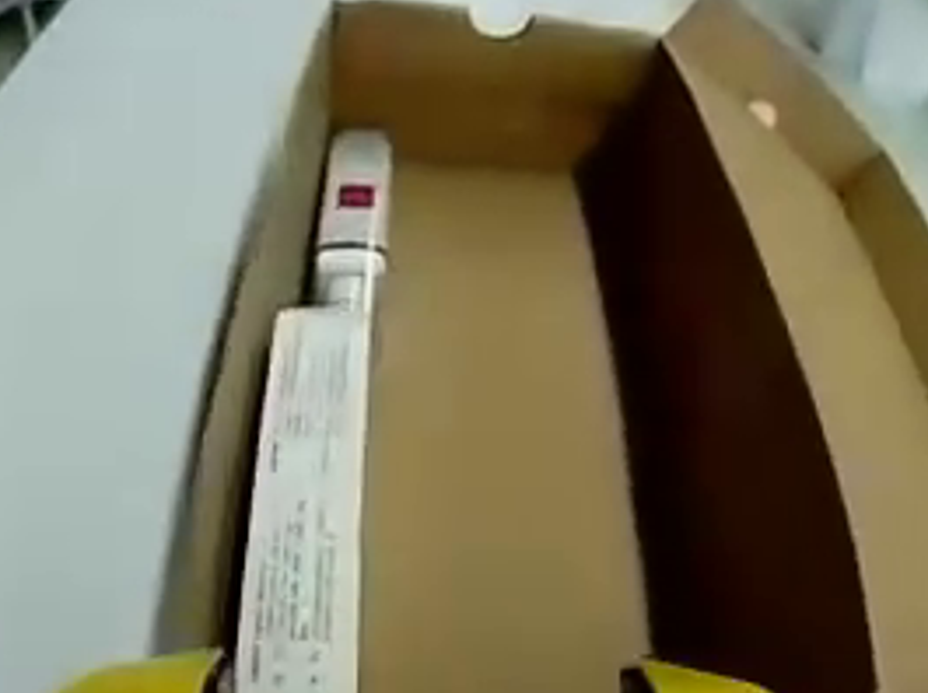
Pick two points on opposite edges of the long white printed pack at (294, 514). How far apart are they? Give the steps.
True span ≈ 2.6 cm
Endpoints: (251, 513), (359, 517)
Span in the image = √((359 - 251)² + (517 - 513)²) = 108 px
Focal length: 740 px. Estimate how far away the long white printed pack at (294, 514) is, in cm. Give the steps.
Distance from the camera = focal length × true span / span in the image = 740 × 2.6 / 108 = 17.8 cm
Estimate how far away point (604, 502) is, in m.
0.253
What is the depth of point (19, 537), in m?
0.217
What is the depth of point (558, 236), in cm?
34.2
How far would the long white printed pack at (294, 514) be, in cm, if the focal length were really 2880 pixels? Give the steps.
Distance from the camera = focal length × true span / span in the image = 2880 × 2.6 / 108 = 69.3 cm
